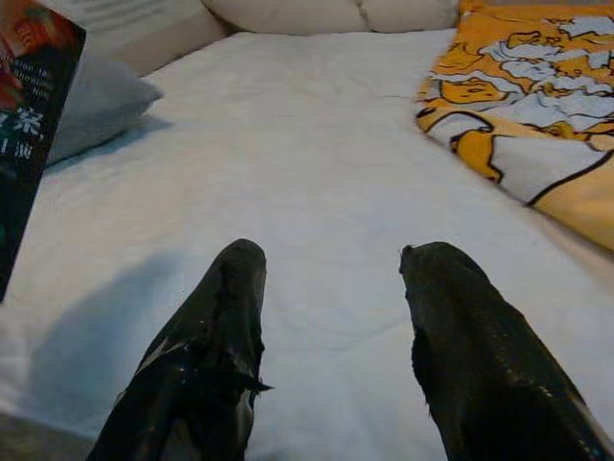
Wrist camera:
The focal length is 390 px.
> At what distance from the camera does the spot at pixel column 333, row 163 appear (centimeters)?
~49.8 centimeters.
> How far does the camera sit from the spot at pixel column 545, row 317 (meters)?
~0.290 meters.
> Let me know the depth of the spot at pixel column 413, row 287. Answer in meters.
~0.095 meters.
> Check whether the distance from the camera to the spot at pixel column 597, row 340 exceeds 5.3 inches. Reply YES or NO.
YES.
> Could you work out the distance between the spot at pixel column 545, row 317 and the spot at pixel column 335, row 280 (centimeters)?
~16.3 centimeters.
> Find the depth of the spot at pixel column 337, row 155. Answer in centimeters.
~51.7 centimeters.
